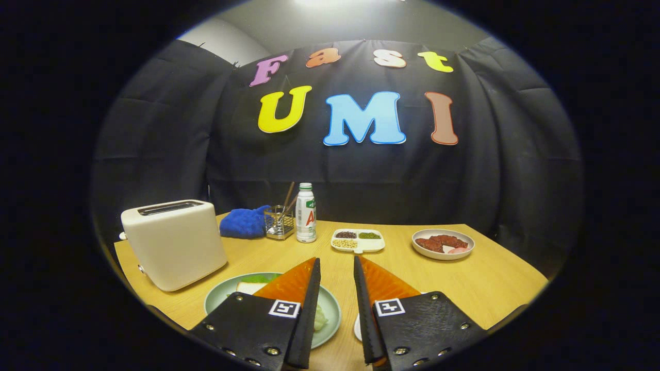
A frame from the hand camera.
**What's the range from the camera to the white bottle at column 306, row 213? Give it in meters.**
0.483 m

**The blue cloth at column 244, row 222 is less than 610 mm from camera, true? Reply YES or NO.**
YES

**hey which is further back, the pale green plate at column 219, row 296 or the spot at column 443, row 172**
the spot at column 443, row 172

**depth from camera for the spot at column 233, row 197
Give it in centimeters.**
84.8 cm

